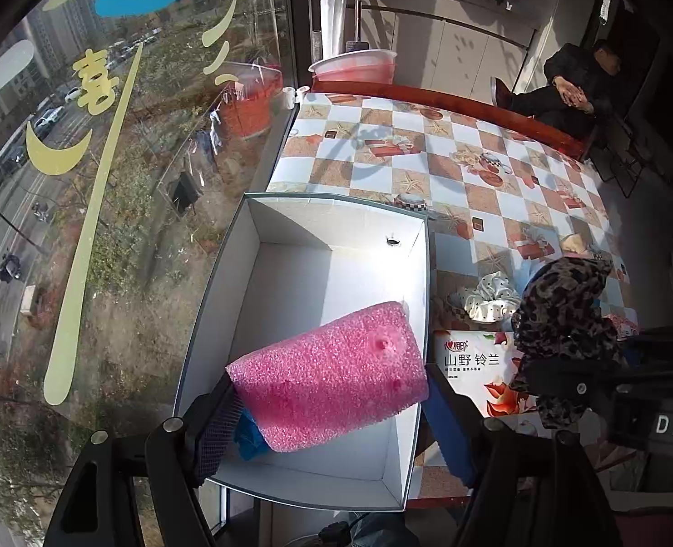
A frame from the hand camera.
Q: So how much further back is the spot at (473, 208) than the white box near (340, 268), then? No need to be exact. Reply in plain English.
A: 6 cm farther.
Q: Estimate depth: the pink foam near (331, 377). No need to be exact. Reply in plain English.
A: That's 9 cm.
Q: The white box near (340, 268) and the pink foam near (331, 377): distance? No need to be exact. Reply in plain English.
A: 27 cm or so.
Q: The spot at (274, 444): less than 20 cm from camera? Write 1 for yes and 0 for no.
A: 1
Q: What is the depth value of the spot at (377, 160)? No need to be exact. Reply in plain English.
A: 46 cm or so.
Q: How far away from the viewer does the spot at (264, 494) sit? No need to be exact. Reply in plain English.
A: 16 cm or so.
Q: What's the length of the vector from the spot at (545, 338) to the spot at (377, 160)? No need to be exact. Reply in plain English.
A: Just about 42 cm.
Q: How far is it from the spot at (534, 408) over to the spot at (305, 475)? No need to be exact. Reply in plain English.
A: Close to 26 cm.
